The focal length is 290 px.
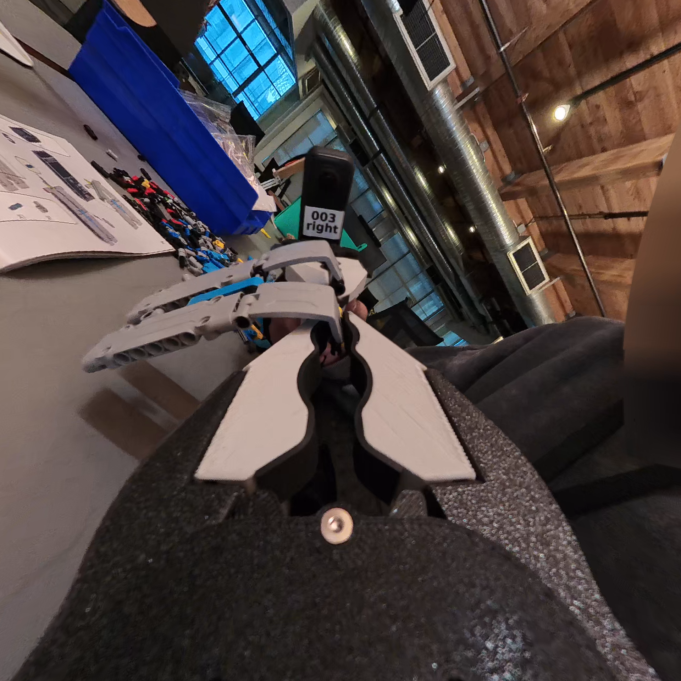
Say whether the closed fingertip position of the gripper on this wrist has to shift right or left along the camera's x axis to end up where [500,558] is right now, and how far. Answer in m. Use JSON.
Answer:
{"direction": "right", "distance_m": 0.026}

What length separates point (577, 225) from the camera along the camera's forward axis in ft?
11.288

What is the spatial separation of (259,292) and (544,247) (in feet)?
16.743

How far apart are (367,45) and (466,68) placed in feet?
5.682

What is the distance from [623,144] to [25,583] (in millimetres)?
3979

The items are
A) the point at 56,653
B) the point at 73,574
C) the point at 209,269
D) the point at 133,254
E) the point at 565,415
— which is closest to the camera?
the point at 56,653

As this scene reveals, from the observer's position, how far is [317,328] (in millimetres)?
119

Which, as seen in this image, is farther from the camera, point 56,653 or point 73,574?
point 73,574

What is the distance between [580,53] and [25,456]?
3889 millimetres

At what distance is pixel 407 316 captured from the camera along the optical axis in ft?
5.188

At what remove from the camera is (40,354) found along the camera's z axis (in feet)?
0.450

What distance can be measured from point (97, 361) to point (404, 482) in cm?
13.5

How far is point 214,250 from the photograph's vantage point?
0.408m

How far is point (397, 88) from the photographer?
4.220 metres

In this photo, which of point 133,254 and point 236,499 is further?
point 133,254

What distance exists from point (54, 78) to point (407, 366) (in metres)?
0.548

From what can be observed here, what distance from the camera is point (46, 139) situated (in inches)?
9.66

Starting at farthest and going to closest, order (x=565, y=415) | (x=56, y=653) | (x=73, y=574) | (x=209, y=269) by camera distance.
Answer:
(x=209, y=269) → (x=565, y=415) → (x=73, y=574) → (x=56, y=653)

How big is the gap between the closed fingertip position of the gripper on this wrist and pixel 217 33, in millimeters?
7536

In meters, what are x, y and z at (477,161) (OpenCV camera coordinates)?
(1.549, -2.027, 3.237)

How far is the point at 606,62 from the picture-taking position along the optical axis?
2.245m

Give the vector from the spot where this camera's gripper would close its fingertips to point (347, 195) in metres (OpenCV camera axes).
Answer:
(0.007, -0.123, 0.118)

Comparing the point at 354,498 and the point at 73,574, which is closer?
the point at 73,574

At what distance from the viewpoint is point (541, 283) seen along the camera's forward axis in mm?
3683

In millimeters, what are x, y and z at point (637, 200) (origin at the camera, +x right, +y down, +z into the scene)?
(2811, -1321, 2704)

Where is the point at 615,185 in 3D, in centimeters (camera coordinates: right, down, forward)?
(268.4, -150.9, 278.5)

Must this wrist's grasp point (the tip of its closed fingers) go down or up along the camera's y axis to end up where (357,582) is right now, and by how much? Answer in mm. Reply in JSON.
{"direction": "down", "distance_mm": 52}
